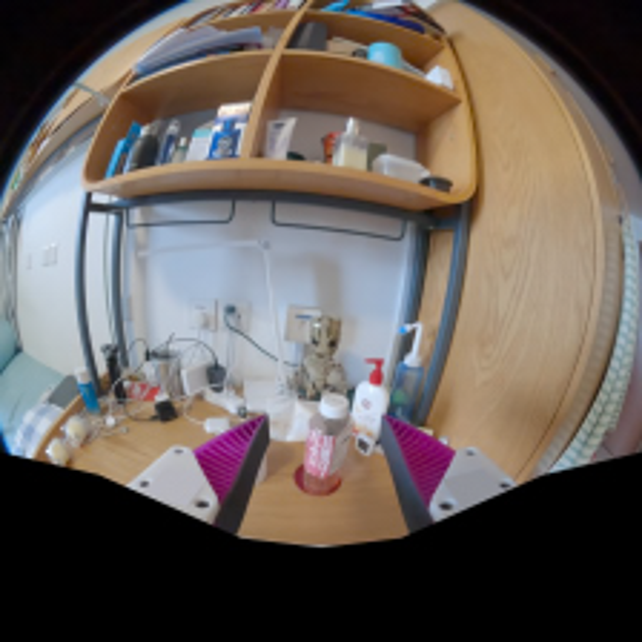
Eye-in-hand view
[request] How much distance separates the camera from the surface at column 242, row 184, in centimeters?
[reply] 40.7
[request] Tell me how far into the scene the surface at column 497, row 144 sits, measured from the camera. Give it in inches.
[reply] 11.4
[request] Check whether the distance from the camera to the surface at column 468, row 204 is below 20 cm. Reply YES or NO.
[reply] NO.
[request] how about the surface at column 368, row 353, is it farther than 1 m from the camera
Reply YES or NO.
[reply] NO.
